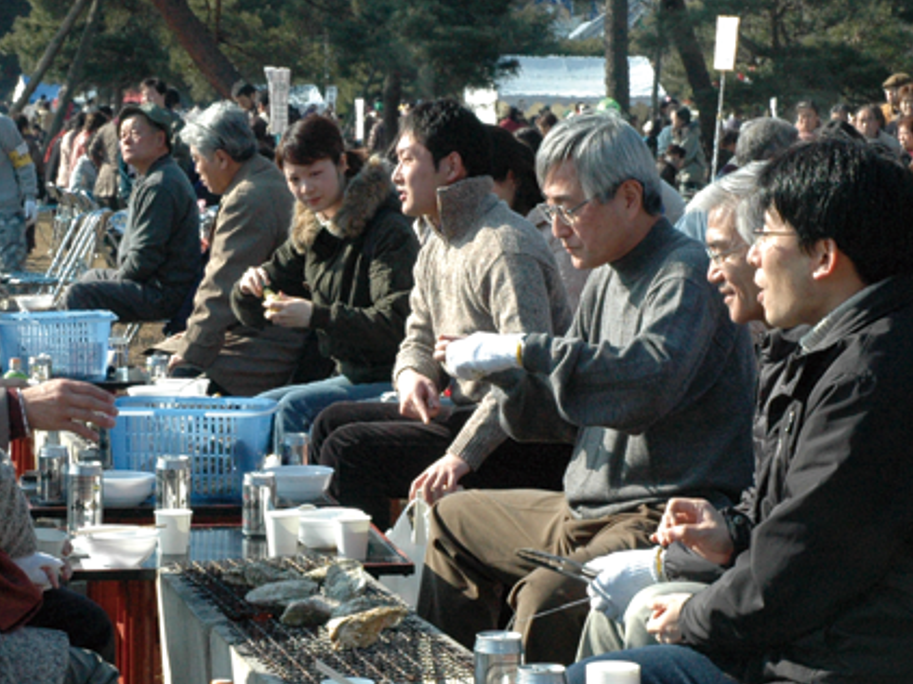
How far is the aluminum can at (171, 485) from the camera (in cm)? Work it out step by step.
Endpoints: (173, 454), (173, 508)
True size ~ 12.4 cm
Apparent size = 508 - 454 = 54 px
Focal length ~ 1710 px
Depth = focal length * true size / apparent size = 1710 * 12.4 / 54 = 392.7 cm
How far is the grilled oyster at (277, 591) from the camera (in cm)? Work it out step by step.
Endpoints: (247, 602), (317, 583)
True size ~ 14.4 cm
Apparent size = sqrt((317 - 247)**2 + (602 - 583)**2) = 73 px
Depth = focal length * true size / apparent size = 1710 * 14.4 / 73 = 337.3 cm
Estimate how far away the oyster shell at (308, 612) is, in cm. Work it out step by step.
Endpoints: (281, 613), (332, 613)
True size ~ 9.8 cm
Apparent size = 332 - 281 = 51 px
Depth = focal length * true size / apparent size = 1710 * 9.8 / 51 = 328.6 cm
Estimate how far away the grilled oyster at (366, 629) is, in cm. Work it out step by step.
Endpoints: (327, 632), (408, 611)
True size ~ 15.5 cm
Apparent size = sqrt((408 - 327)**2 + (632 - 611)**2) = 84 px
Depth = focal length * true size / apparent size = 1710 * 15.5 / 84 = 315.5 cm
